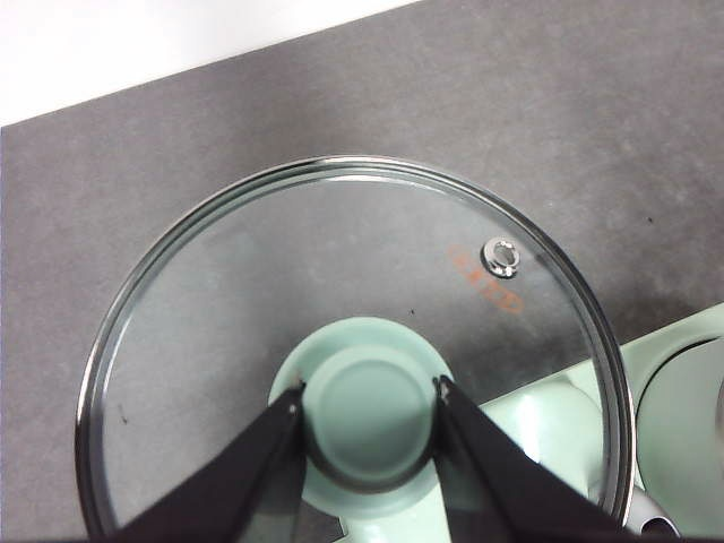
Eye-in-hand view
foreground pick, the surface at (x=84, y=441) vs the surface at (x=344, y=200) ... The surface at (x=84, y=441).
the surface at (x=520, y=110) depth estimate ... 47.8 cm.
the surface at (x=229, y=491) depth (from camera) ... 7.7 cm.
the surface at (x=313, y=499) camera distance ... 10.9 cm.
